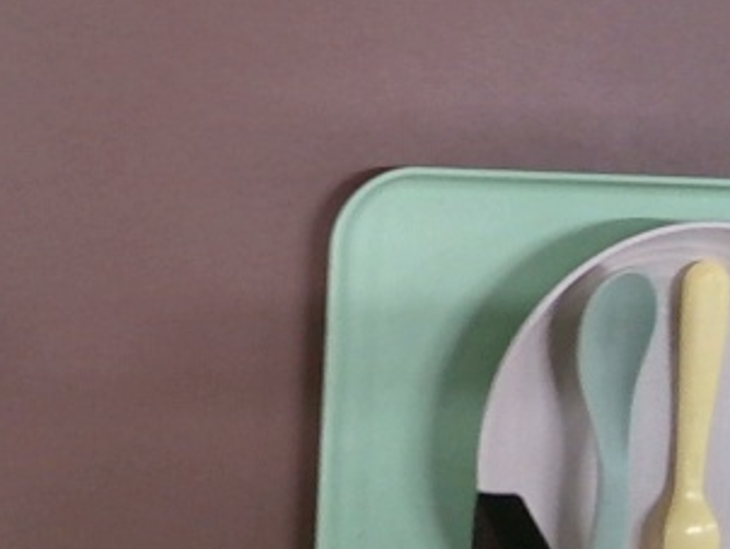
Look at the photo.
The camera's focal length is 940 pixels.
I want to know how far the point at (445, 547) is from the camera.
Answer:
41.7cm
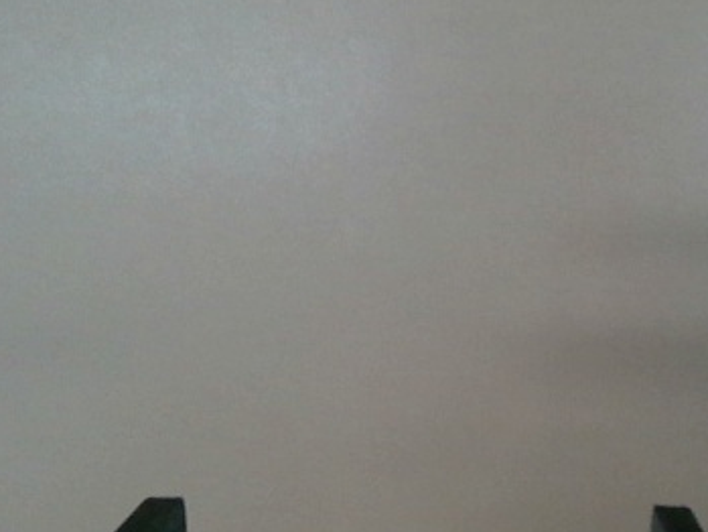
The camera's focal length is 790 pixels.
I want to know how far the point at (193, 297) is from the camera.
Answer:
59.4cm
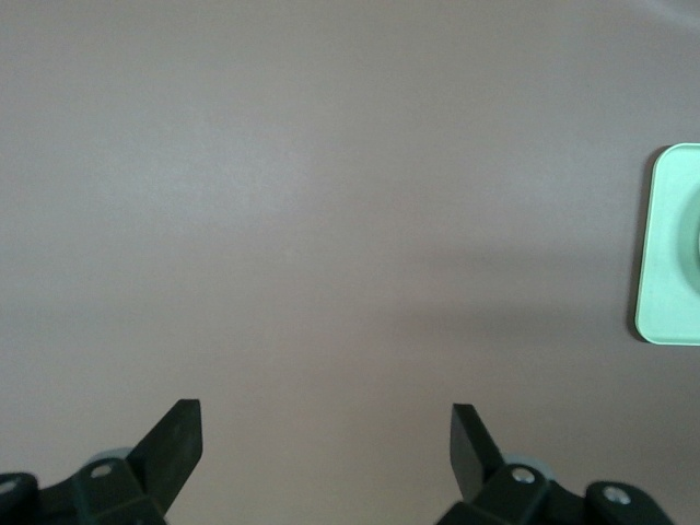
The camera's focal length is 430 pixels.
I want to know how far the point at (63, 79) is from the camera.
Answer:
53.6cm
